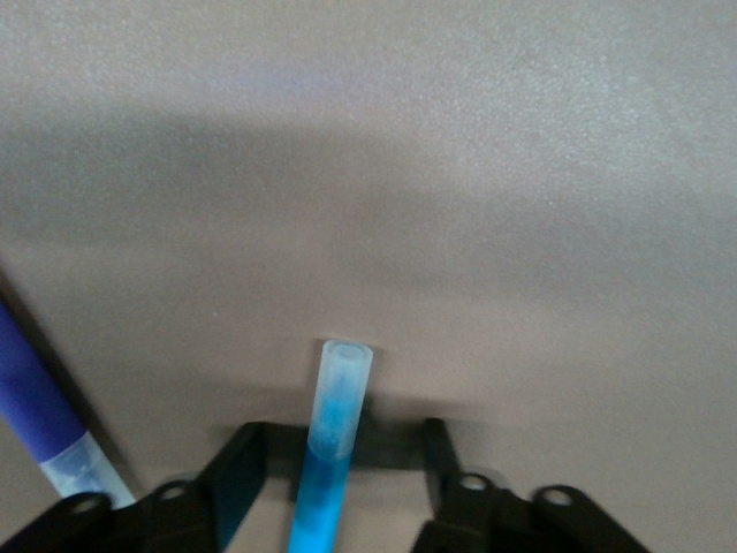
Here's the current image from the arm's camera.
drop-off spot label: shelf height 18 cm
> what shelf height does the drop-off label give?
18 cm
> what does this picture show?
a close-up of a black gripper over a plain greyish surface with a light blue and a bluish-purple pen-like object on it.
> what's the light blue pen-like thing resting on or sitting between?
it's between the black gripper fingers, over the greyish surface.
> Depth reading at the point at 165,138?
Roughly 4.9 inches from the viewpoint.
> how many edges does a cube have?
12 edges
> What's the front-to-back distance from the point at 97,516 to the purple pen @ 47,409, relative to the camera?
1.4 inches.
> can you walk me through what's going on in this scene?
two pen- or marker-like things with clear-looking ends lie on a plain greyish surface, one bright light blue and the other a deep bluish purple. black gripper fingers reach in from the bottom edge, with the light blue one between them. soft shadows fall across the otherwise empty surface.
